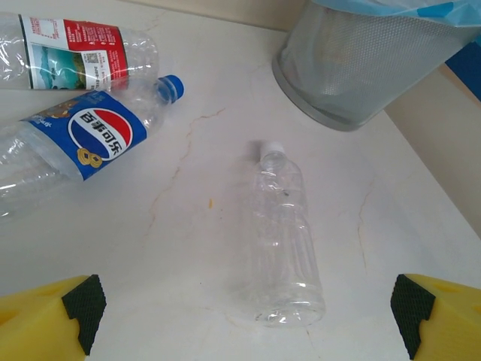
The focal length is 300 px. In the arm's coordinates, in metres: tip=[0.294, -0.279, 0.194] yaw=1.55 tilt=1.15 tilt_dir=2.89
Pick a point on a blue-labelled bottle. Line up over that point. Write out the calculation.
Blue-labelled bottle: at (90, 135)
Spot straight below the gripper: (141, 355)
Error right in the image ≈ -0.081 m
Error up in the image ≈ 0.152 m
Image right, in the arm's axes = (cos(yaw), sin(yaw)) = (cos(1.55), sin(1.55)) = (0.021, 1.000)
Image up, in the arm's axes = (-sin(yaw), cos(yaw)) = (-1.000, 0.021)
Move = error right × image right + error up × image up = -0.081 × (0.021, 1.000) + 0.152 × (-1.000, 0.021) = (-0.154, -0.078) m
Goal = tip + move = (0.294, -0.279) + (-0.154, -0.078) = (0.140, -0.357) m
Length of the move = √((-0.154)² + (-0.078)²) = 0.173 m
Lined up before moving (within 0.02 m)? 0.173 ≥ 0.02, so no
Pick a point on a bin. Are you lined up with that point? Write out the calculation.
Bin: at (353, 68)
Spot straight below the gripper: (141, 355)
Error right in the image ≈ 0.200 m
Error up in the image ≈ 0.343 m
Image right, in the arm's axes = (cos(yaw), sin(yaw)) = (cos(1.55), sin(1.55)) = (0.021, 1.000)
Image up, in the arm's axes = (-sin(yaw), cos(yaw)) = (-1.000, 0.021)
Move = error right × image right + error up × image up = 0.200 × (0.021, 1.000) + 0.343 × (-1.000, 0.021) = (-0.339, 0.207) m
Goal = tip + move = (0.294, -0.279) + (-0.339, 0.207) = (-0.045, -0.072) m
Length of the move = √((-0.339)² + 0.207²) = 0.397 m
Lined up (within 0.02 m)? 0.397 ≥ 0.02, so no
